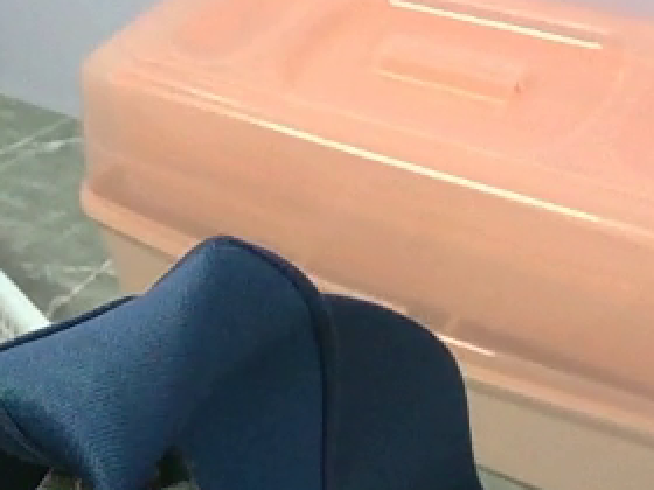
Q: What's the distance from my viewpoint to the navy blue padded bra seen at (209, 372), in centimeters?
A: 13.3cm.
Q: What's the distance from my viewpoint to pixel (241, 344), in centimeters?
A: 14.2cm.
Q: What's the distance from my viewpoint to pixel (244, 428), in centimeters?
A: 14.4cm.
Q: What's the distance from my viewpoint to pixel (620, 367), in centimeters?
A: 52.2cm.
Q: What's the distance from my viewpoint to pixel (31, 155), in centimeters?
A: 89.3cm.
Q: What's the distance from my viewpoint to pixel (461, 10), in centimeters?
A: 63.4cm.
